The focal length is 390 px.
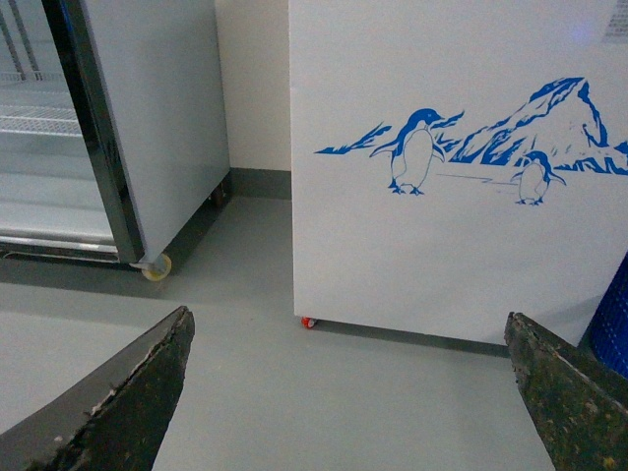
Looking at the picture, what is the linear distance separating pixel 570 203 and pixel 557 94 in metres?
0.147

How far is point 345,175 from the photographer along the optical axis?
0.554m

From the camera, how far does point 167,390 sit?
85mm

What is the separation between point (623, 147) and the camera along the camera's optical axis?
0.465m

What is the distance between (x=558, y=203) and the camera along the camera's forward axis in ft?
1.698

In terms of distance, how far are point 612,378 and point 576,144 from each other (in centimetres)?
49.8

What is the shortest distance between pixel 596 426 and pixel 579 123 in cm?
50.3

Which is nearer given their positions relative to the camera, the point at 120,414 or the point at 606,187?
the point at 120,414

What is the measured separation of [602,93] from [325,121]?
32.2 cm

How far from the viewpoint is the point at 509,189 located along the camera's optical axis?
0.518 m

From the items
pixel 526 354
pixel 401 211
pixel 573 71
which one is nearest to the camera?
pixel 526 354

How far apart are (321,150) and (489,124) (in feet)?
0.707

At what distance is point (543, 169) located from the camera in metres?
0.497

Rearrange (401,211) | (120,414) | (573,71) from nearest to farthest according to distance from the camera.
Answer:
(120,414) → (573,71) → (401,211)

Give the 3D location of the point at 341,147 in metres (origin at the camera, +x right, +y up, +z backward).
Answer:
(0.037, 0.119, -0.534)

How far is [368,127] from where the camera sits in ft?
1.687

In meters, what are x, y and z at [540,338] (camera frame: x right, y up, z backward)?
(0.050, -0.023, -0.085)

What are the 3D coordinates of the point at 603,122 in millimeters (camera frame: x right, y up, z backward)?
(338, 132, -455)

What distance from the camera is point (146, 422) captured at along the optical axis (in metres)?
0.078

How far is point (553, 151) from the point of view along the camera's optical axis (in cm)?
48.3

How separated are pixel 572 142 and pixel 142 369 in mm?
549

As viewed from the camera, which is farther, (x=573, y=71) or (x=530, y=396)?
(x=573, y=71)
